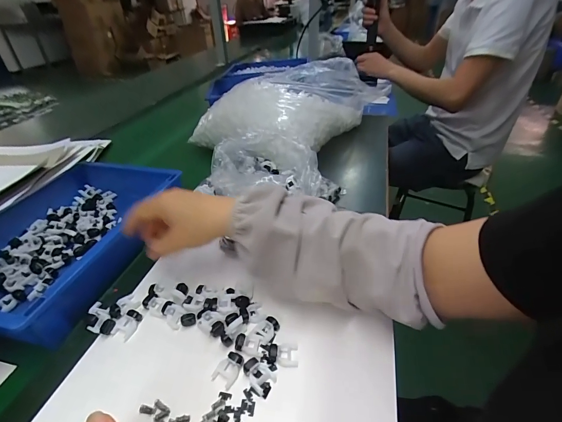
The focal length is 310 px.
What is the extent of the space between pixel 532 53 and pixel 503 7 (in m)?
0.15

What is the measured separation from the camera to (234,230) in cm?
32.6

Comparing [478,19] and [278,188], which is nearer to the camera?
[278,188]

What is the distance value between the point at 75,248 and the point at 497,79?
1.04 m

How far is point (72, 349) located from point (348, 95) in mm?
698

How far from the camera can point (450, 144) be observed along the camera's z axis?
102.3 centimetres

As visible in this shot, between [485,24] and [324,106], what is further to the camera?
[485,24]

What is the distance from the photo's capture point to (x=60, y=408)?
1.025 feet

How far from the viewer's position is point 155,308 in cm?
36.7

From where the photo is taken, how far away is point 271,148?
572 millimetres

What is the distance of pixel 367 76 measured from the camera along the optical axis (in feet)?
3.60

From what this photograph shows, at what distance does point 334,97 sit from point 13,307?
674 millimetres

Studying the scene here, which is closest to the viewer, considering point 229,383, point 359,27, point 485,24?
point 229,383

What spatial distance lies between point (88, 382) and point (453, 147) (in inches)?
43.12

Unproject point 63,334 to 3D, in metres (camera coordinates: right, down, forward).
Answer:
(-0.236, 0.134, 0.341)

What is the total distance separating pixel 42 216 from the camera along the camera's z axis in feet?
1.64

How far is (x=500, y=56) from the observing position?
793 mm

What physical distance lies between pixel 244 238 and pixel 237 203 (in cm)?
3.9

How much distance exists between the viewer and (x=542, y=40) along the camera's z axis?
0.81m

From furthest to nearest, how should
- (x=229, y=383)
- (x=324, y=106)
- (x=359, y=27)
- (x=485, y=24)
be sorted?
1. (x=359, y=27)
2. (x=485, y=24)
3. (x=324, y=106)
4. (x=229, y=383)

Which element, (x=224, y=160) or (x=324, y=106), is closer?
(x=224, y=160)

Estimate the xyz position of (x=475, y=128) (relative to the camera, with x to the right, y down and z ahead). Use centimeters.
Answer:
(60.8, -25.5, 97.8)

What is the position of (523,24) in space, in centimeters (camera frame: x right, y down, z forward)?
(57.0, -43.7, 73.8)
